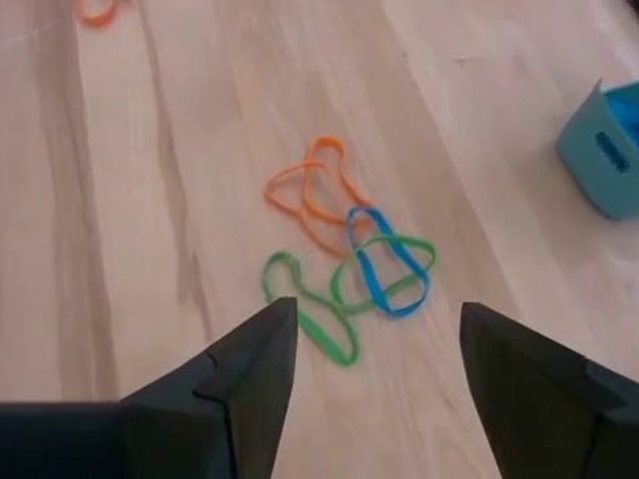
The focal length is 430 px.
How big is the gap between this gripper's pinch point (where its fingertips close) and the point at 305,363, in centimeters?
13.6

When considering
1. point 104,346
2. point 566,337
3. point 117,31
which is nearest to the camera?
point 104,346

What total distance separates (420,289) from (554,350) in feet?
0.626

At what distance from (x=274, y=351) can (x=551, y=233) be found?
284 millimetres

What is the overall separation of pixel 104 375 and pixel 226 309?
65mm

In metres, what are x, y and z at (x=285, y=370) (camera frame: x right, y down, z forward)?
(-0.007, 0.027, 0.090)

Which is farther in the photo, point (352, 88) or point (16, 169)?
point (352, 88)

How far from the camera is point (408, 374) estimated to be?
241mm

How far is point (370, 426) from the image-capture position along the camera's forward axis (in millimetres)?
226

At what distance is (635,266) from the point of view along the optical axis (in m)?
0.304

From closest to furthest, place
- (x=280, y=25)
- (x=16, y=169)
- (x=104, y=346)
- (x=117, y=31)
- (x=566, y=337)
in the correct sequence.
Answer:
(x=104, y=346)
(x=16, y=169)
(x=566, y=337)
(x=117, y=31)
(x=280, y=25)

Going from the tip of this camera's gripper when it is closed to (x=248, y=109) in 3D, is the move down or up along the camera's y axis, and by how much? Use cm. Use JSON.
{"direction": "up", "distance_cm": 10.6}

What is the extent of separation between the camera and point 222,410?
0.187 feet

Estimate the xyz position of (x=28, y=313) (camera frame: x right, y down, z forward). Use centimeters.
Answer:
(-14.2, 3.6, 21.8)

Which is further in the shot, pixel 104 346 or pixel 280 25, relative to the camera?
pixel 280 25

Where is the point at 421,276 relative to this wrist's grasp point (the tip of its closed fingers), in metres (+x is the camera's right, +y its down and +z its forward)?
(0.047, 0.004, 0.158)

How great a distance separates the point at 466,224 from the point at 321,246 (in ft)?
0.342

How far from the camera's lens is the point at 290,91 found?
307mm

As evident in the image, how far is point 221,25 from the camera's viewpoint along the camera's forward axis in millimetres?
319

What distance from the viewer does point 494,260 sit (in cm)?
28.3

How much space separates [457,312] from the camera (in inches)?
10.32

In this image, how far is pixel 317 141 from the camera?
0.291 m

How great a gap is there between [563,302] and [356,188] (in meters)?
0.160

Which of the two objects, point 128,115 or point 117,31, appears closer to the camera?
point 128,115

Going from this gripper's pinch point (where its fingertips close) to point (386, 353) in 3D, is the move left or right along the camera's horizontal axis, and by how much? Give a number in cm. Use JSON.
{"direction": "right", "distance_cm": 2.2}

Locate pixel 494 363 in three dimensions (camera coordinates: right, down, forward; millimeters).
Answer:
(35, 25, 84)
